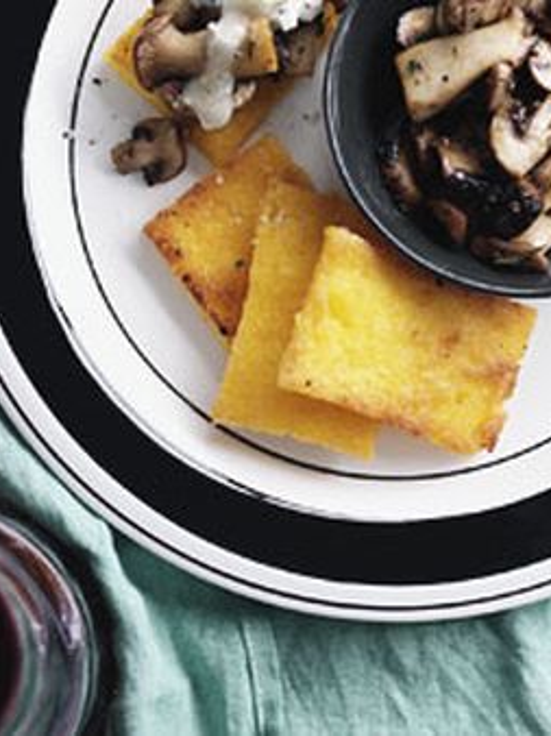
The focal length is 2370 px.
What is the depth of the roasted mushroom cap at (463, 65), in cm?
63.8
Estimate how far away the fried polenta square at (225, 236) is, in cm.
65.7
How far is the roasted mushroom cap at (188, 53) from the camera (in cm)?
64.0
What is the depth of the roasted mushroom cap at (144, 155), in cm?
65.4
